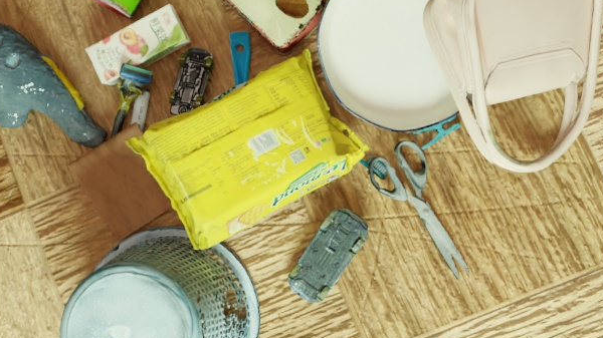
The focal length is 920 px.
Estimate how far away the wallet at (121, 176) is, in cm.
114.0
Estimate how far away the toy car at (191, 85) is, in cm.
115.0
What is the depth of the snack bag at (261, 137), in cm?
107.4
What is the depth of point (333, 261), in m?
1.081
